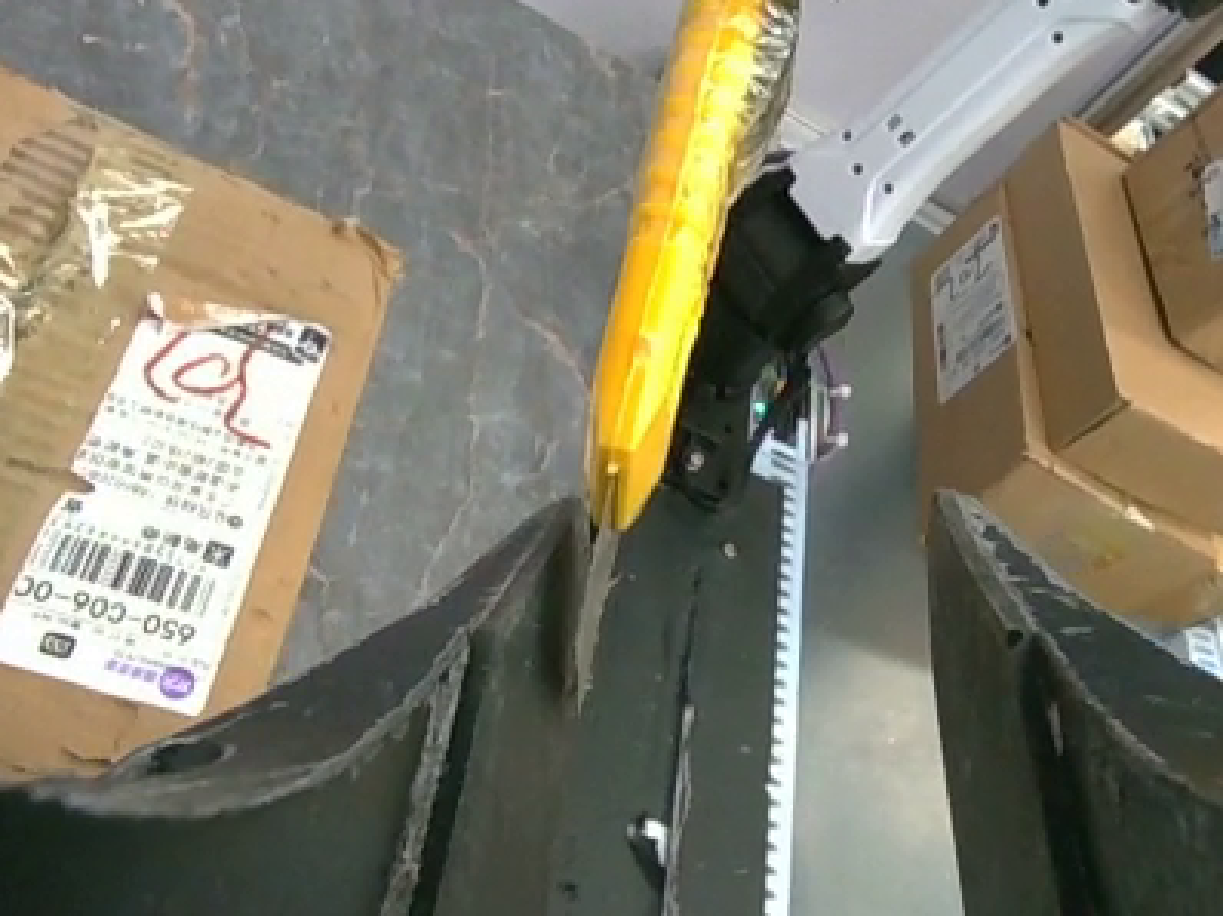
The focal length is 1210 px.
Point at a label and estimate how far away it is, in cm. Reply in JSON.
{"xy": [124, 597], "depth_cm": 29.8}
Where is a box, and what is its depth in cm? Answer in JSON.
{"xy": [69, 358], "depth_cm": 32.3}
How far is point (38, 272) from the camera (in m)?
0.331
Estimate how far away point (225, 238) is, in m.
0.372
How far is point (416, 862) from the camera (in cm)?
7.4
